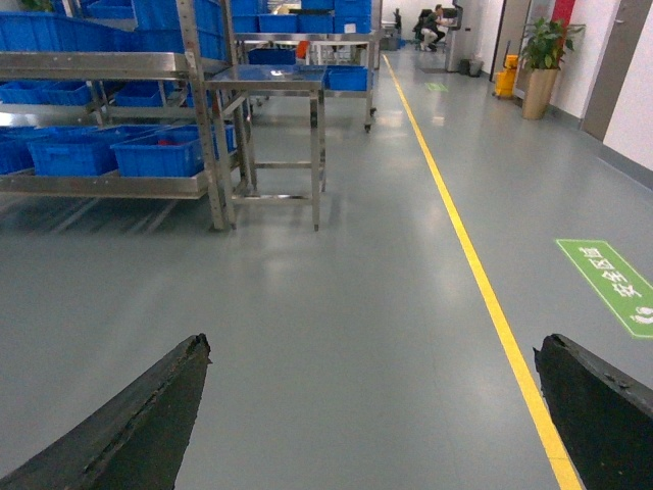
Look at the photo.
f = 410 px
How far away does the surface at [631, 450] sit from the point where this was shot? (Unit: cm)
7.5
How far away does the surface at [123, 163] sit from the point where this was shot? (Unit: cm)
195.9
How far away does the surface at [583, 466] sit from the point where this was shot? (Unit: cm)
8.7
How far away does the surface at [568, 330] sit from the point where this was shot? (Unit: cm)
157.6
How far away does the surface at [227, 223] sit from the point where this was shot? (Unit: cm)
230.9
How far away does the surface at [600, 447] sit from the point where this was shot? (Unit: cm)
8.1
